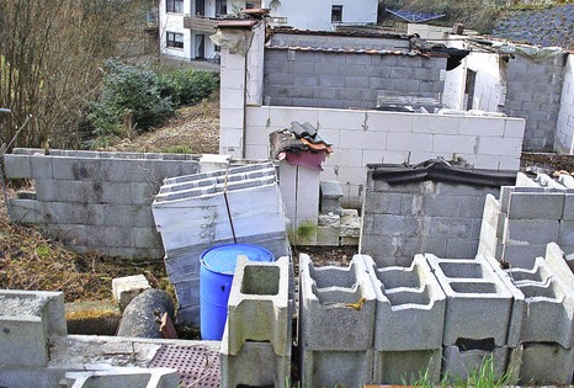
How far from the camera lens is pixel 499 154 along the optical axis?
8.95m

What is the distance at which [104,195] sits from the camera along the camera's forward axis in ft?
23.7

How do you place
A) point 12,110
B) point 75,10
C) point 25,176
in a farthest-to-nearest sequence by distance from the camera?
point 75,10, point 12,110, point 25,176

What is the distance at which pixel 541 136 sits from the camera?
14.0 m

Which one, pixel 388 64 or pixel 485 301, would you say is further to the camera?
pixel 388 64

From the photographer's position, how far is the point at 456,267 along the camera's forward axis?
4.34 metres

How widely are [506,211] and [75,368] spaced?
12.7 feet

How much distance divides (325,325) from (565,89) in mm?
12109

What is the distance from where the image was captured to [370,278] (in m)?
3.92

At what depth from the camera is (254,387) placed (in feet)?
12.7

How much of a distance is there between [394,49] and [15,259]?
10.2 metres

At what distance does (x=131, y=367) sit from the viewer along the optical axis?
4164 millimetres

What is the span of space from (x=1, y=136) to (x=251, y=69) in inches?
178

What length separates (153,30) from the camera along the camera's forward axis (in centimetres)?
3854

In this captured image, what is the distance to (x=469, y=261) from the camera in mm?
4336

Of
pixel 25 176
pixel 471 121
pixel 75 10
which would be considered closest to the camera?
pixel 25 176

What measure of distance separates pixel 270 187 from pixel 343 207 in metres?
3.07

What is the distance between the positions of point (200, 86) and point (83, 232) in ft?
53.6

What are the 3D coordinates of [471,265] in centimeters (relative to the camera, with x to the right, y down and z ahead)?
(135, 52, 433)

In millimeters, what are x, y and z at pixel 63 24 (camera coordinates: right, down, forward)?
(-5105, -3891, 13904)

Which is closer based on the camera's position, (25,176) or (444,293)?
(444,293)

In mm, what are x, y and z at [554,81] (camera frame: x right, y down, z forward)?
(6246, -2613, 13648)

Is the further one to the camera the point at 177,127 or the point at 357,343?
the point at 177,127
